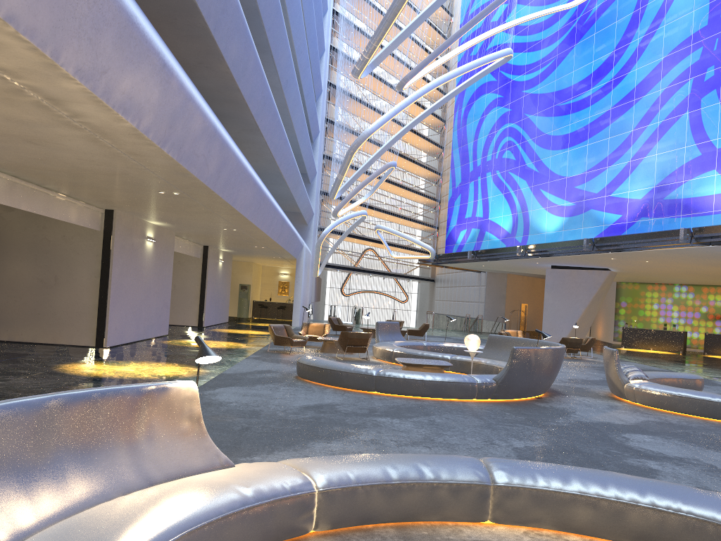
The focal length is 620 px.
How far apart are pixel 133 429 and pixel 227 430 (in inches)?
136

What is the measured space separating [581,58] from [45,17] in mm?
29057

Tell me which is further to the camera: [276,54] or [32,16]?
[276,54]

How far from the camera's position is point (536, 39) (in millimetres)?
33073

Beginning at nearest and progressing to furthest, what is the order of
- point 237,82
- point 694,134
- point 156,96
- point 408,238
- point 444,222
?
point 156,96
point 237,82
point 694,134
point 408,238
point 444,222

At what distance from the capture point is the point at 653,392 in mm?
11215

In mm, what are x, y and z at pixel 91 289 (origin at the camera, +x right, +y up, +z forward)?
(-6674, 66, 15465)

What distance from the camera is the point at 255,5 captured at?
16.5 m

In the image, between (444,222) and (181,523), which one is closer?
(181,523)

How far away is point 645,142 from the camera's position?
2513 cm

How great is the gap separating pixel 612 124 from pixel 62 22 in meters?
26.2

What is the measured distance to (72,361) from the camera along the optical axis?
1252 centimetres

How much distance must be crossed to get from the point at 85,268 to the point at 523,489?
1367 centimetres

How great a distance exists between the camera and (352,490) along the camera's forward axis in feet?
14.2

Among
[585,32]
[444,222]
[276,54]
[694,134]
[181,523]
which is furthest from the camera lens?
[444,222]

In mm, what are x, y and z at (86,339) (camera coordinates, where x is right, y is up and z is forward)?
(-6777, -1190, 15460)

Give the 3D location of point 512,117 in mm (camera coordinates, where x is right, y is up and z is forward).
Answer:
(8483, 9669, 34725)

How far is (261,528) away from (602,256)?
26550mm

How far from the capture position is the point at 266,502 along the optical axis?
3.89 metres

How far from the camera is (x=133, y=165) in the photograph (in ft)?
31.6

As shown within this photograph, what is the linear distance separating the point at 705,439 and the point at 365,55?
1393cm

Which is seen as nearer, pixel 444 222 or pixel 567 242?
pixel 567 242

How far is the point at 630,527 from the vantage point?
4.36 meters
